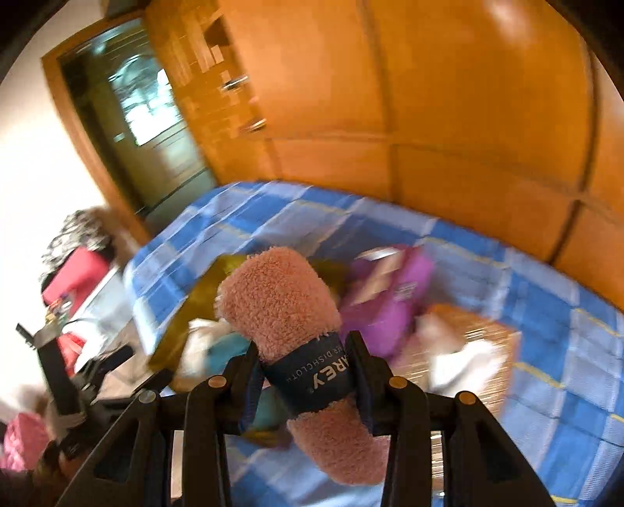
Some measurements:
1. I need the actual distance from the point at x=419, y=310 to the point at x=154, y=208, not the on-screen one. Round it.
357 cm
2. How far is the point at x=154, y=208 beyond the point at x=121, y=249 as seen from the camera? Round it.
141 cm
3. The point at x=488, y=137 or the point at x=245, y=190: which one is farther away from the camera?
the point at x=245, y=190
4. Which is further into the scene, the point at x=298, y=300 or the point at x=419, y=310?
the point at x=419, y=310
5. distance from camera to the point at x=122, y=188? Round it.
245 cm
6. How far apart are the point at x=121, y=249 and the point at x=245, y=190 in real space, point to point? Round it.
133 cm
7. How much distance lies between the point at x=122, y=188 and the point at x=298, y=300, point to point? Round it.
368 cm
